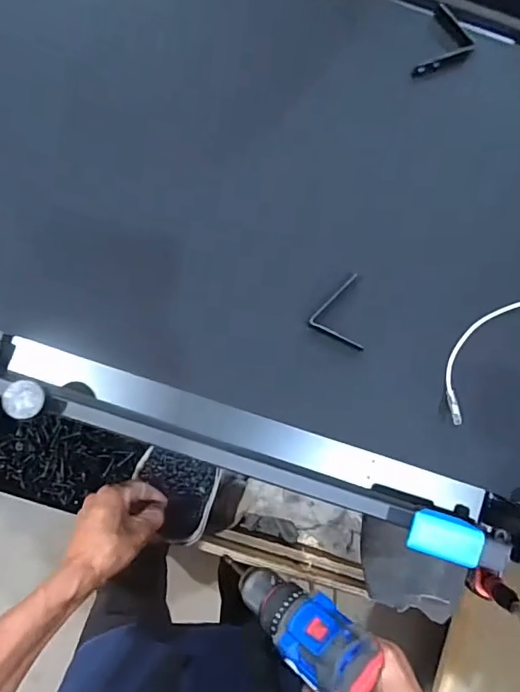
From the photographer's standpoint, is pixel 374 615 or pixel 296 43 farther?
pixel 374 615

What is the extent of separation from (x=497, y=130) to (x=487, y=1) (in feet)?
0.384

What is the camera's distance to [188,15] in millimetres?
540

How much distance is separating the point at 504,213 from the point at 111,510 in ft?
1.618

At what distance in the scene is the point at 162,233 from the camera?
582 millimetres

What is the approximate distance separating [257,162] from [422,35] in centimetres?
20.7

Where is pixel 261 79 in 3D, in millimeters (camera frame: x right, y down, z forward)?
(2, -297, 562)

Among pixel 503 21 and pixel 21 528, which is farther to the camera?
pixel 21 528

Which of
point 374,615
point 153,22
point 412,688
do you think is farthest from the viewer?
point 374,615

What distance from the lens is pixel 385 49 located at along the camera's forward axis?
20.71 inches

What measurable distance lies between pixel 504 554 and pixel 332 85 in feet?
1.593

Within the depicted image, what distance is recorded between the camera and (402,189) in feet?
1.777

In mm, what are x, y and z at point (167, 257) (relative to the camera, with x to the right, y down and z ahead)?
(-108, -103, 586)

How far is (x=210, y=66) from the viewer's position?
55.6 centimetres

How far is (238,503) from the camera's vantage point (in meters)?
0.729

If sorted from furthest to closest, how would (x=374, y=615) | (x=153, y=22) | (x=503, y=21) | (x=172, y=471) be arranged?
1. (x=374, y=615)
2. (x=172, y=471)
3. (x=153, y=22)
4. (x=503, y=21)

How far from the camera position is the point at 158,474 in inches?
25.68

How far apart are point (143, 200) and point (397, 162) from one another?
28.3 cm

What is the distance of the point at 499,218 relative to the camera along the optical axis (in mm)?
481

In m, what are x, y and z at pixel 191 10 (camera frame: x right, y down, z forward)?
(-0.073, -0.358, 0.540)

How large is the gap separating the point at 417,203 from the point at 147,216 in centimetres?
29.9

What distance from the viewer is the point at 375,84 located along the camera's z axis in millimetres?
539

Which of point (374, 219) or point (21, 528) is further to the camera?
point (21, 528)
